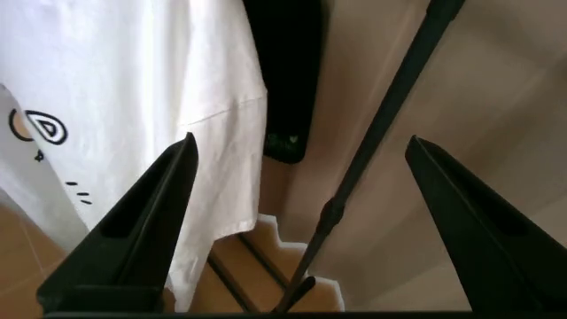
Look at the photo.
(1) Find the distance between the spot at pixel (261, 303) and the camera. No need to be exact.
Solution: about 1091 millimeters
(2) is the spot at pixel (34, 243) nearer to camera compared to the spot at pixel (430, 45)
Solution: no
(3) Find the real distance, not the image one, between the spot at pixel (34, 243) and the spot at pixel (385, 106). No need to be exact.
Solution: about 1303 millimeters
(4) If I drew a straight line from the spot at pixel (233, 288) to the spot at pixel (261, 303), how long would it be? No need to be exact.
Solution: about 123 millimeters
(5) Under 500 millimeters from the camera, the spot at pixel (233, 288)?
Solution: no
(6) How far from the spot at pixel (40, 237) is the spot at pixel (430, 45)? No need to be exact.
Solution: about 1356 millimeters
(7) The spot at pixel (40, 237) or the spot at pixel (385, 106): which one is farther away from the camera?
Solution: the spot at pixel (40, 237)
